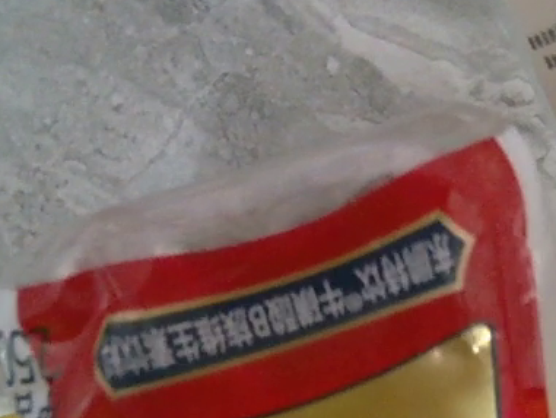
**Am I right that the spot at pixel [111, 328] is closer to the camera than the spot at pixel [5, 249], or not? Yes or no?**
Yes

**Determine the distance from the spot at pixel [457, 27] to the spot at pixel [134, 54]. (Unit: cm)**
Estimated: 5.7 centimetres.

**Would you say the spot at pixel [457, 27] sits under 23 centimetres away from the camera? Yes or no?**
Yes

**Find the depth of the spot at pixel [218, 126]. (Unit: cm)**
Approximately 10.2 centimetres.

